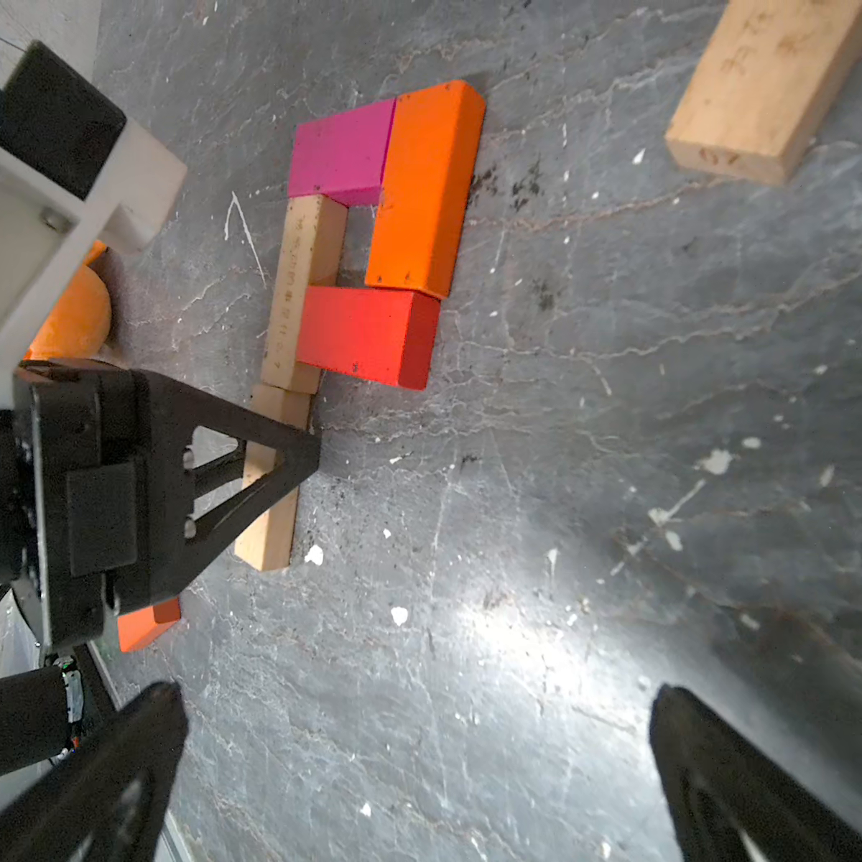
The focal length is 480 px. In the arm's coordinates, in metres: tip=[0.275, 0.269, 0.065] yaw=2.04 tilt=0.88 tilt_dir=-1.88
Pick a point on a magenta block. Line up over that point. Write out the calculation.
Magenta block: pixel (342, 145)
Spot straight below the gripper: (556, 641)
Error right in the picture ≈ -0.075 m
Error up in the picture ≈ 0.164 m
Picture right, in the arm's axes = (cos(yaw), sin(yaw)) = (cos(2.04), sin(2.04)) = (-0.452, 0.892)
Picture up, in the arm's axes = (-sin(yaw), cos(yaw)) = (-0.892, -0.452)
Move = error right × picture right + error up × picture up = -0.075 × (-0.452, 0.892) + 0.164 × (-0.892, -0.452) = (-0.112, -0.141) m
Goal = tip + move = (0.275, 0.269) + (-0.112, -0.141) = (0.163, 0.128) m
Distance to move = √((-0.112)² + (-0.141)²) = 0.180 m
Already lined up (within 0.02 m)? 0.180 ≥ 0.02, so no
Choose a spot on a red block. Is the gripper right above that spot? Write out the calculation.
Red block: pixel (365, 327)
Spot straight below the gripper: (556, 641)
Error right in the picture ≈ -0.063 m
Error up in the picture ≈ 0.093 m
Picture right, in the arm's axes = (cos(yaw), sin(yaw)) = (cos(2.04), sin(2.04)) = (-0.452, 0.892)
Picture up, in the arm's axes = (-sin(yaw), cos(yaw)) = (-0.892, -0.452)
Move = error right × picture right + error up × picture up = -0.063 × (-0.452, 0.892) + 0.093 × (-0.892, -0.452) = (-0.054, -0.098) m
Goal = tip + move = (0.275, 0.269) + (-0.054, -0.098) = (0.221, 0.171) m
Distance to move = √((-0.054)² + (-0.098)²) = 0.112 m
Lined up (within 0.02 m)? 0.112 ≥ 0.02, so no
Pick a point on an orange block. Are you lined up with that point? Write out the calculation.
Orange block: pixel (437, 118)
Spot straight below the gripper: (556, 641)
Error right in the picture ≈ -0.027 m
Error up in the picture ≈ 0.152 m
Picture right, in the arm's axes = (cos(yaw), sin(yaw)) = (cos(2.04), sin(2.04)) = (-0.452, 0.892)
Picture up, in the arm's axes = (-sin(yaw), cos(yaw)) = (-0.892, -0.452)
Move = error right × picture right + error up × picture up = -0.027 × (-0.452, 0.892) + 0.152 × (-0.892, -0.452) = (-0.123, -0.093) m
Goal = tip + move = (0.275, 0.269) + (-0.123, -0.093) = (0.152, 0.176) m
Distance to move = √((-0.123)² + (-0.093)²) = 0.154 m
Lined up (within 0.02 m)? 0.154 ≥ 0.02, so no
